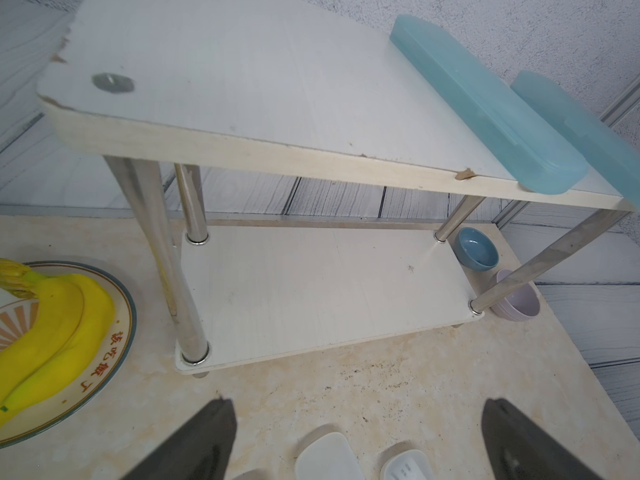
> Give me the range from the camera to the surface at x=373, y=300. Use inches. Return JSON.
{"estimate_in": 16.5}
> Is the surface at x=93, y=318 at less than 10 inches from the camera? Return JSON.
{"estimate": false}
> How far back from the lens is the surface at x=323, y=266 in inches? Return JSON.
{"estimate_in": 17.1}
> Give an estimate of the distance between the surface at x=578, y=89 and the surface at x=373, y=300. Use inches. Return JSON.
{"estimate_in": 23.0}
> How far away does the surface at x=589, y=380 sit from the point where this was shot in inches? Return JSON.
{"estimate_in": 20.5}
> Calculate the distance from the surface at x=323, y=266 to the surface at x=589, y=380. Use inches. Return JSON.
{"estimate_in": 25.7}
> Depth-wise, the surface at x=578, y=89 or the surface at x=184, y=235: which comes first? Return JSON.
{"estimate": "surface at x=184, y=235"}
